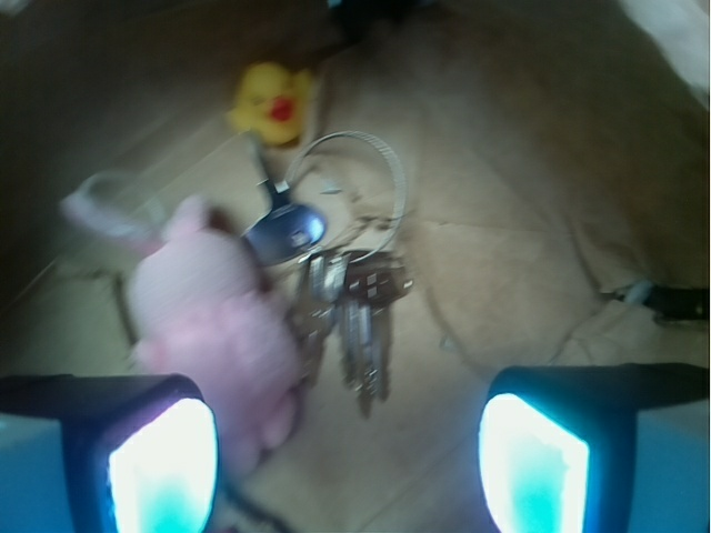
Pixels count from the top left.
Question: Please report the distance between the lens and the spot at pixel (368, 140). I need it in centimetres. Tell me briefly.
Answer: Estimated at 15.5 centimetres.

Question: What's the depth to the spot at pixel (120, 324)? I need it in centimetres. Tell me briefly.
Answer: 14.3 centimetres from the camera.

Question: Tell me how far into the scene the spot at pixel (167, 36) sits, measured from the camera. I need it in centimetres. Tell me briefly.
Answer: The spot at pixel (167, 36) sits about 13.4 centimetres away.

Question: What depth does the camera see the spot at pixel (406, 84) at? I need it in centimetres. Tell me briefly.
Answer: 15.6 centimetres, roughly.

